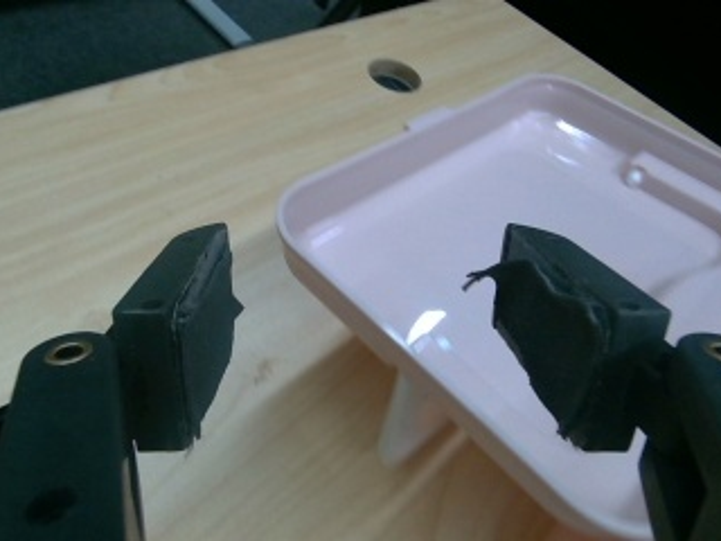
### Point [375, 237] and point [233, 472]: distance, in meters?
Approximately 0.124m

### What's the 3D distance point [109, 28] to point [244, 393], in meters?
Approximately 1.500m

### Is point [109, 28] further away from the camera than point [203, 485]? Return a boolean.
True

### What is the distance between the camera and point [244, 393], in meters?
Approximately 0.240m

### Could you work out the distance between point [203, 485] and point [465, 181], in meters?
Approximately 0.192m

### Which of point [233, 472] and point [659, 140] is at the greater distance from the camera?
Point [659, 140]

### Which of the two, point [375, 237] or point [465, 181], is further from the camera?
Point [465, 181]

